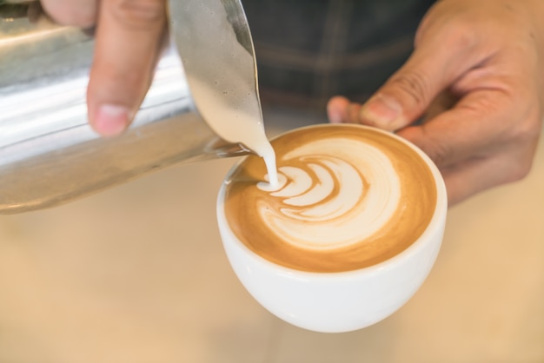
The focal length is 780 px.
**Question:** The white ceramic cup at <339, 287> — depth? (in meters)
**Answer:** 0.327 meters

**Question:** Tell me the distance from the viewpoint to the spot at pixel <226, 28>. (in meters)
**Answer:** 0.351 meters

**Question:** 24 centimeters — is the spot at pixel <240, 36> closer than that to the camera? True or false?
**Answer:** false

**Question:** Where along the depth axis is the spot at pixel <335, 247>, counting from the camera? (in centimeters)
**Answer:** 35.1 centimeters

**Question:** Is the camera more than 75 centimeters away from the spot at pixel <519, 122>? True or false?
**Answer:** false

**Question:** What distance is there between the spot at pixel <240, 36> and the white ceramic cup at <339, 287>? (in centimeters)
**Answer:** 12.2 centimeters

